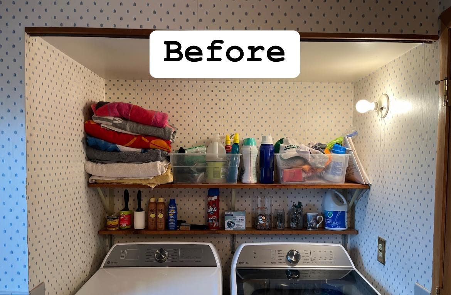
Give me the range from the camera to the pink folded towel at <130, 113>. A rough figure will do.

237 cm

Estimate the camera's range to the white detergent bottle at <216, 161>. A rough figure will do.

242 cm

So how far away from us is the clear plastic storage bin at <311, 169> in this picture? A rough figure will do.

241 cm

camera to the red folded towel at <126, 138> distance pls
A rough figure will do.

237 cm

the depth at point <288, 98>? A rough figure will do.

270 cm

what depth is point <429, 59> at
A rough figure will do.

193 cm

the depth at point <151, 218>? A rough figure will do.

256 cm

